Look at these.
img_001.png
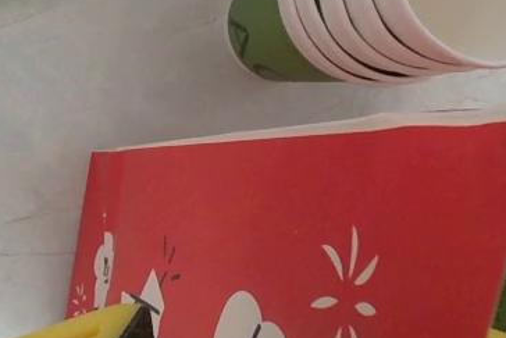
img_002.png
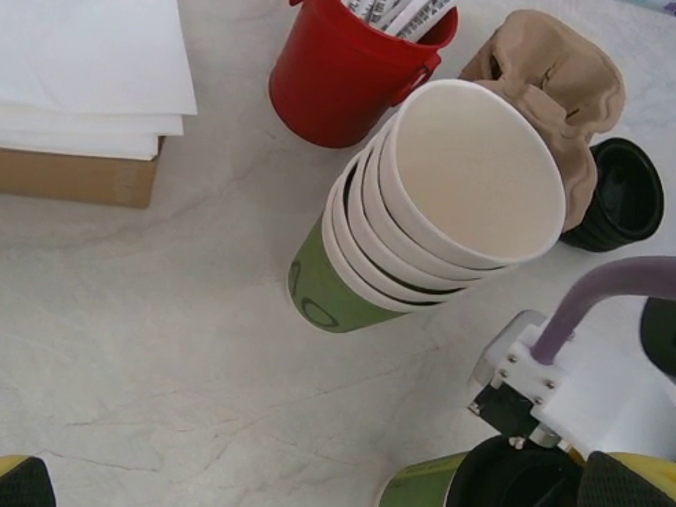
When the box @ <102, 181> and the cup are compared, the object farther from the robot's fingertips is the box.
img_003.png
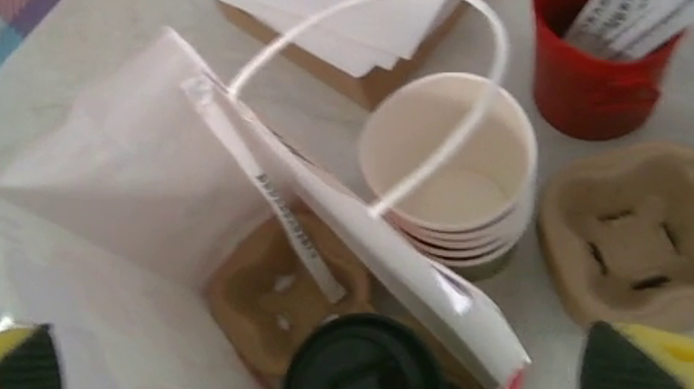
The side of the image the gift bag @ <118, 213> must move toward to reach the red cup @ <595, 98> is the right.
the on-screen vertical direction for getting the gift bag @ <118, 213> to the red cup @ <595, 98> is up
